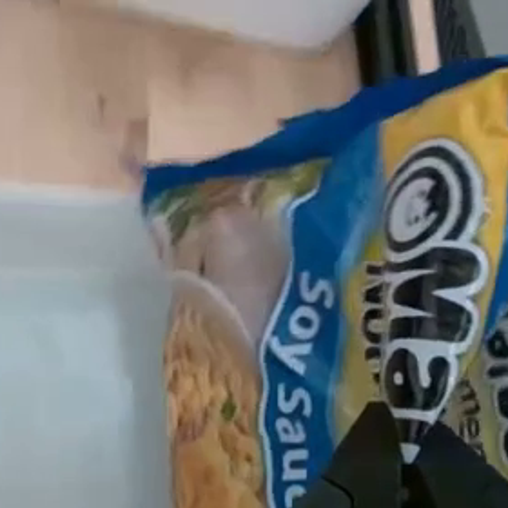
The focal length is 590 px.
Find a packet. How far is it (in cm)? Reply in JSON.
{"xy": [347, 236], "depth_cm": 11.6}
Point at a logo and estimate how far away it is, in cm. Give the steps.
Position in the image: (436, 198)
Edge pixels: (431, 424), (437, 141)
Apparent span = sqrt((437 - 431)^2 + (424 - 141)^2) = 283 px
True span ≈ 4.6 cm
Depth = focal length * true span / apparent span = 590 * 4.6 / 283 = 9.6 cm
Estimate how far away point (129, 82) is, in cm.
23.0
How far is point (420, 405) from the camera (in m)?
0.090
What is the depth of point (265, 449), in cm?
12.8
